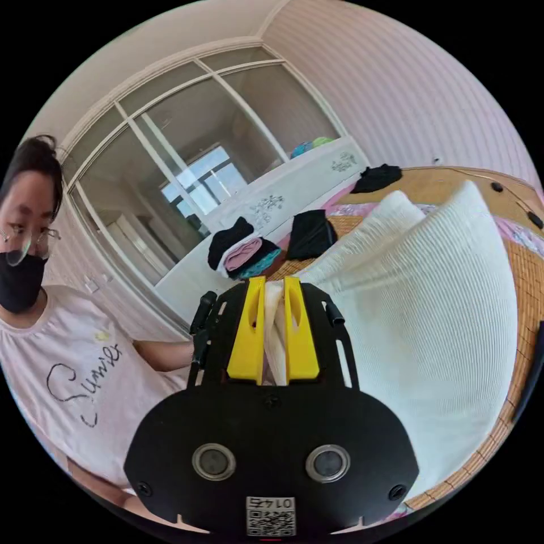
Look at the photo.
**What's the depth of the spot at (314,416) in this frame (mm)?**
39 millimeters

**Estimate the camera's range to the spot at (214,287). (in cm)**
166.7 centimeters

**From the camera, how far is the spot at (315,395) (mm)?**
45 millimeters

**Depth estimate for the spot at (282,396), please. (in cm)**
4.5 centimeters

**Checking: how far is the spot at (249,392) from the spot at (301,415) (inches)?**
0.8 inches

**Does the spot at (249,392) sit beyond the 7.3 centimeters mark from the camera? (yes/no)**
no

